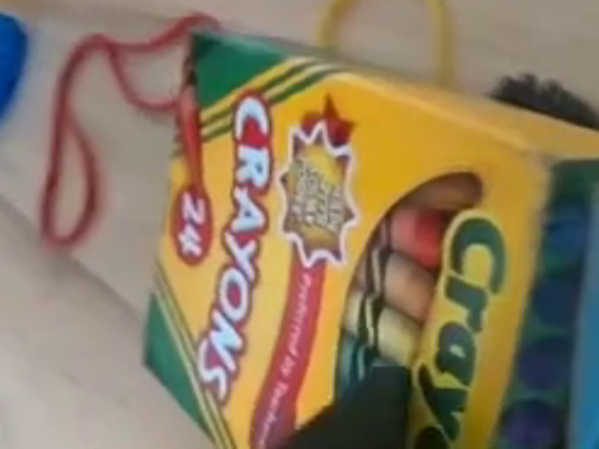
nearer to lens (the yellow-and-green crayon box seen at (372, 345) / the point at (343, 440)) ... the point at (343, 440)
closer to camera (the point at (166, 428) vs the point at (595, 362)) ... the point at (595, 362)
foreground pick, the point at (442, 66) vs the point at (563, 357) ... the point at (563, 357)
